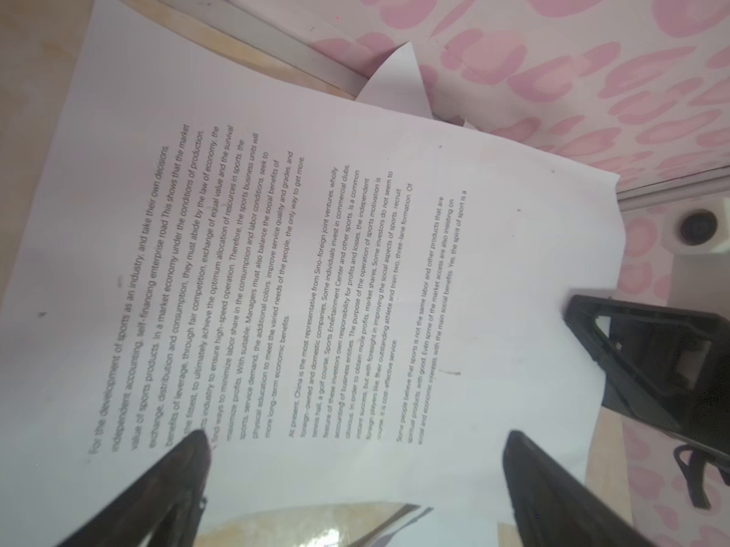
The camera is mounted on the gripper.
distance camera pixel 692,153 46.5cm.
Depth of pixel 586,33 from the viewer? 24.6cm.
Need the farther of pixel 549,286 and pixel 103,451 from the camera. Pixel 549,286.
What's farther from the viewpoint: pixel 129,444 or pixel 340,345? Pixel 340,345.
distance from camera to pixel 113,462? 11.8cm.
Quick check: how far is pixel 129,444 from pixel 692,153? 70.7cm.
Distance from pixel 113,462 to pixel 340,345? 10.8cm.
